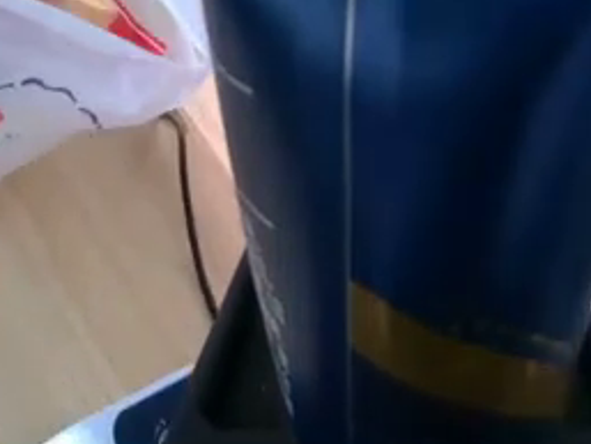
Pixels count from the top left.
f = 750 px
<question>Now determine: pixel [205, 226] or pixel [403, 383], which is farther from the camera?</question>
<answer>pixel [205, 226]</answer>
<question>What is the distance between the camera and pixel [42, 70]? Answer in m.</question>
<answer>about 0.246 meters</answer>
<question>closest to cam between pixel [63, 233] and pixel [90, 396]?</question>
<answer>pixel [90, 396]</answer>
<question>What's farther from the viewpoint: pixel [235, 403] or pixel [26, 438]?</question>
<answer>pixel [26, 438]</answer>
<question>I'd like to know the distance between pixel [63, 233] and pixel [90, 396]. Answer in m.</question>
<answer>about 0.094 meters</answer>
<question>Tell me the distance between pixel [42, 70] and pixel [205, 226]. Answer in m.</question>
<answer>about 0.268 meters</answer>
